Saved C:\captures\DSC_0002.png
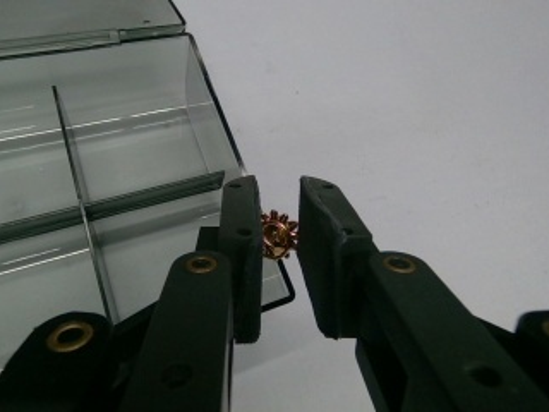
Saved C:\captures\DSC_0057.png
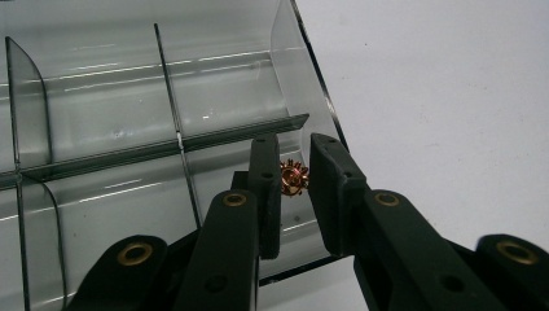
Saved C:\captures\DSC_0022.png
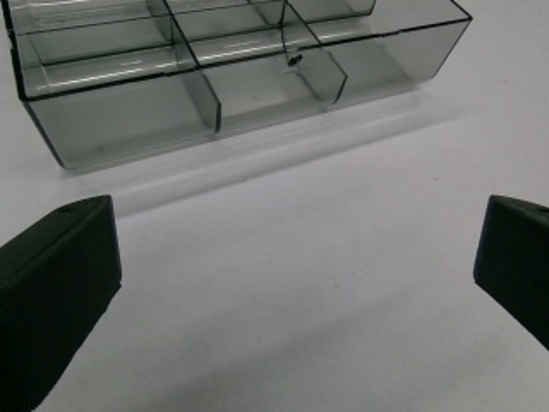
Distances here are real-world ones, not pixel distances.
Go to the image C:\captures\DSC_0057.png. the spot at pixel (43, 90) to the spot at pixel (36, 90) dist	0.7 centimeters.
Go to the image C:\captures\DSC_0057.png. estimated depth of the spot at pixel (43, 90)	13.4 centimeters.
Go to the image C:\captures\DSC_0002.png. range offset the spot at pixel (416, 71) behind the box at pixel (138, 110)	6.4 centimeters.
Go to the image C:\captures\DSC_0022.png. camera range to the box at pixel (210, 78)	13.3 centimeters.
